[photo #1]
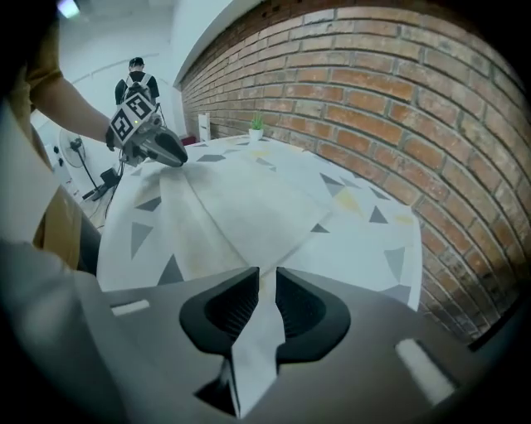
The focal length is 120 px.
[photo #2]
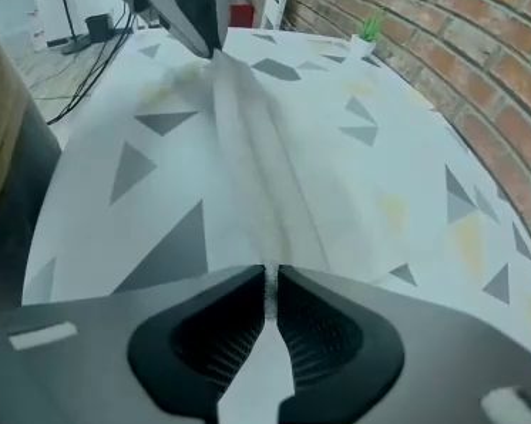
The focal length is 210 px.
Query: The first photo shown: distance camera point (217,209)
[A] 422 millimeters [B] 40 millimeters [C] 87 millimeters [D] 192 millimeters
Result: [D]
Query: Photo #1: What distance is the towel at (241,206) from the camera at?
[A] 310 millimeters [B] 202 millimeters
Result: [B]
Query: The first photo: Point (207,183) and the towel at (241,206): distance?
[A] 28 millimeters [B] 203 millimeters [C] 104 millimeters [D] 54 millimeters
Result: [C]
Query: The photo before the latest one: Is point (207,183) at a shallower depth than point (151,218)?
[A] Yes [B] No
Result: [B]
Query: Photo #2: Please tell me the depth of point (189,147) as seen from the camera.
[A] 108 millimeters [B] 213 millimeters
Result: [B]
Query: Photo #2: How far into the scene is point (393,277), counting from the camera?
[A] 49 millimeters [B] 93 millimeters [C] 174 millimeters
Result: [C]
